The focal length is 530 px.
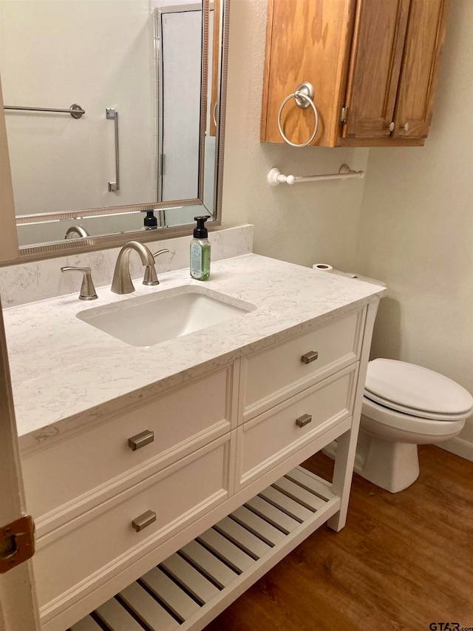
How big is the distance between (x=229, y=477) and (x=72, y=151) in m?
0.89

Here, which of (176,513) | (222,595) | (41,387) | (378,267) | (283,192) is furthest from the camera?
(378,267)

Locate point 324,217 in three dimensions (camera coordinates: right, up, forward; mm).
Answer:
(370, 412, 2236)

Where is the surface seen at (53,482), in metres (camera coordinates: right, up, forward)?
(-0.31, -0.28, 0.89)

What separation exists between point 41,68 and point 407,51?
120 centimetres

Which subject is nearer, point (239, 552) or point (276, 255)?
point (239, 552)

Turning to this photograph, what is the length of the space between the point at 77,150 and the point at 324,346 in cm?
81

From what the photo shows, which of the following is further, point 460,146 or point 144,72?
point 460,146

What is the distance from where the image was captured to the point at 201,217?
4.99 ft

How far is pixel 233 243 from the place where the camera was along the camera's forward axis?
178 cm

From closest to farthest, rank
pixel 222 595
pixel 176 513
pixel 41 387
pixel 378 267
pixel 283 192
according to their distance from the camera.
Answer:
1. pixel 41 387
2. pixel 176 513
3. pixel 222 595
4. pixel 283 192
5. pixel 378 267

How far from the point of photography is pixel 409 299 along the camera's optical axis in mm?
2391

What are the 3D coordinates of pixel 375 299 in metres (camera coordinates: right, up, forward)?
(0.40, 0.05, 1.51)

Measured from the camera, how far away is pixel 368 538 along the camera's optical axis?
5.92 feet

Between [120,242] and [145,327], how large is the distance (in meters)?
0.26

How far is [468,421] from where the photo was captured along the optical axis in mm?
2266

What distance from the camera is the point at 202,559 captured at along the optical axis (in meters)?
1.53

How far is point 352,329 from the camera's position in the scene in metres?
1.51

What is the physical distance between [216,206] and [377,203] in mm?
990

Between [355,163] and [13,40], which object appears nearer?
[13,40]

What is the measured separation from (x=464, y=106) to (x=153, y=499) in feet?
6.07

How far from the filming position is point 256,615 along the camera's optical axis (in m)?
1.51

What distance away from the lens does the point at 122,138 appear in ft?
4.64
